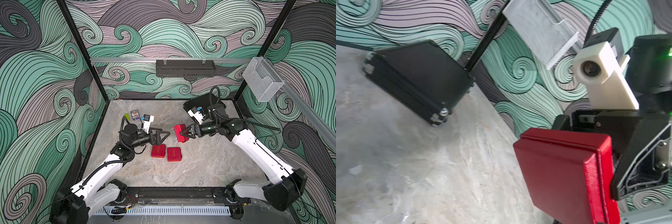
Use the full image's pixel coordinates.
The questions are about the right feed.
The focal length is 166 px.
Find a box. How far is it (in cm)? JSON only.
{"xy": [559, 183], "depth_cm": 14.8}
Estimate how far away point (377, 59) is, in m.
0.38
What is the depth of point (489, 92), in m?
0.84
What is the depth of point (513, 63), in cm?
75.8
